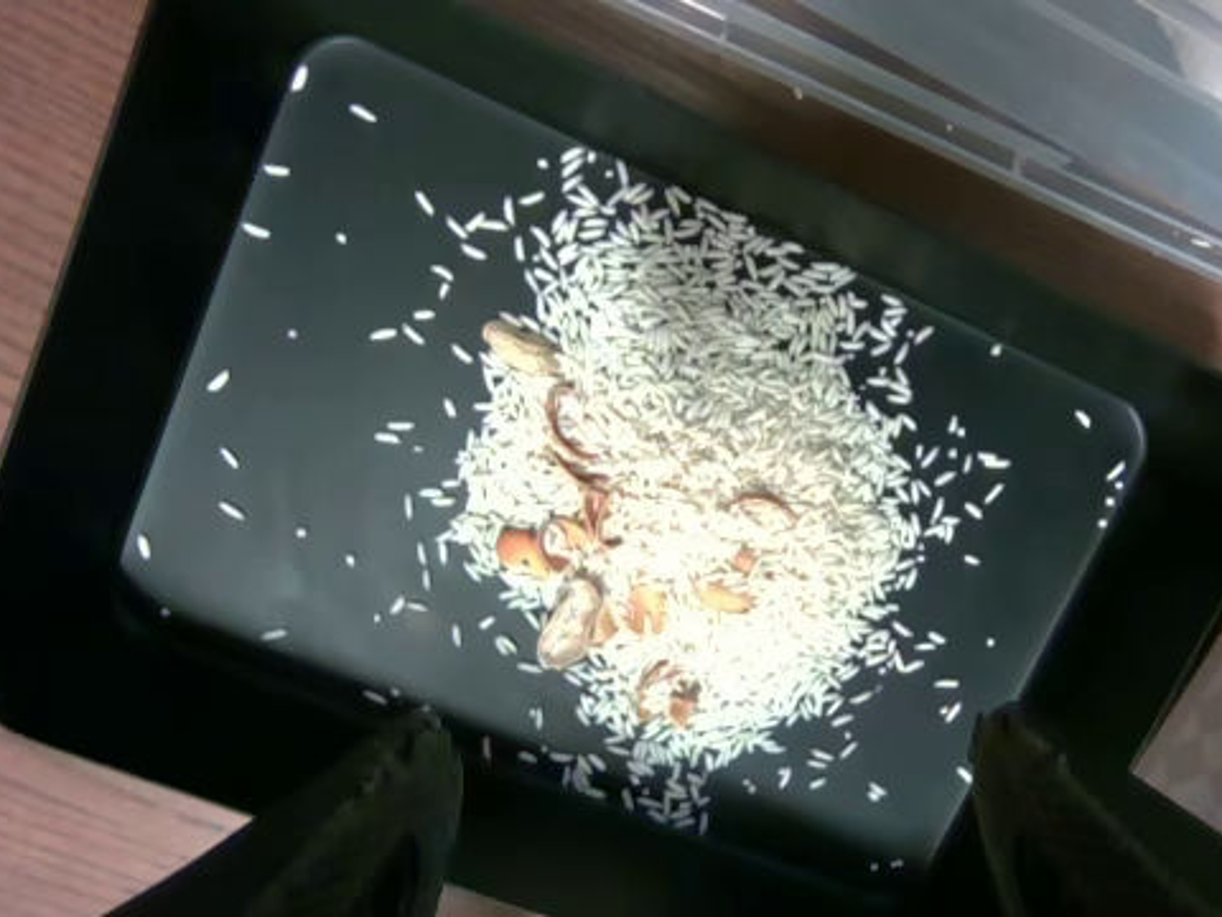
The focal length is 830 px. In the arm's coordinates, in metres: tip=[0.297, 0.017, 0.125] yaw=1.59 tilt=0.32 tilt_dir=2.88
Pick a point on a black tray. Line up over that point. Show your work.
Black tray: pixel (199, 714)
Spot straight below the gripper: (659, 516)
Error right in the picture ≈ -0.118 m
Error up in the picture ≈ -0.051 m
Picture right, in the arm's axes = (cos(yaw), sin(yaw)) = (cos(1.59), sin(1.59)) = (-0.019, 1.000)
Picture up, in the arm's axes = (-sin(yaw), cos(yaw)) = (-1.000, -0.019)
Move = error right · picture right + error up · picture up = -0.118 · (-0.019, 1.000) + (-0.051) · (-1.000, -0.019) = (0.053, -0.117) m
New position = tip + move = (0.297, 0.017) + (0.053, -0.117) = (0.350, -0.100) m
Distance to move = √(0.053² + (-0.117)²) = 0.128 m
Lined up already (within 0.02 m)? 0.128 ≥ 0.02, so no
